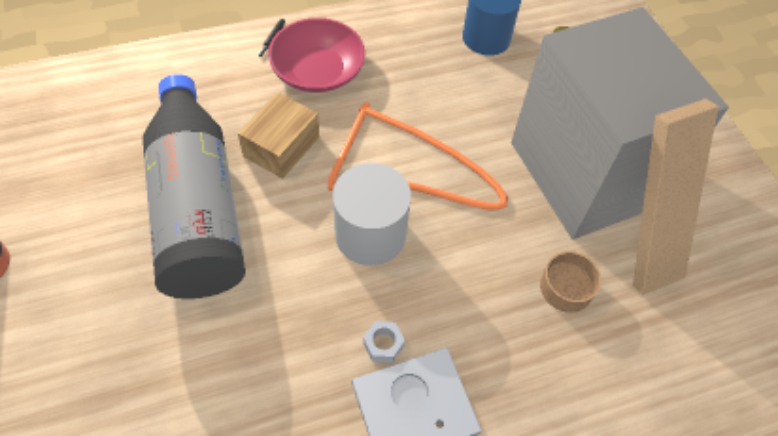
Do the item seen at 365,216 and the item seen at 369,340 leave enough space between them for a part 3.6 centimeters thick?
yes

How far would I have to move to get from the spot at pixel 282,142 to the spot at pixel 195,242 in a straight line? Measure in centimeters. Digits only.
12.2

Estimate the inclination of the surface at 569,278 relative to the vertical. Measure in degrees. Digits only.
90

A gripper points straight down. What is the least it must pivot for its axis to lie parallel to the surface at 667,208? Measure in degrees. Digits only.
22

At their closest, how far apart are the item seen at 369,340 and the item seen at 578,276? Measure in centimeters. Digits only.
11.5

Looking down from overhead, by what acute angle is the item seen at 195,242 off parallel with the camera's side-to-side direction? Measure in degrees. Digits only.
75

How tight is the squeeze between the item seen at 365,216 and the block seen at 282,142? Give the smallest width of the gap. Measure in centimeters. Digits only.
6.1

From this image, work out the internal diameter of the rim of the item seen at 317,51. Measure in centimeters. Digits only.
8.3

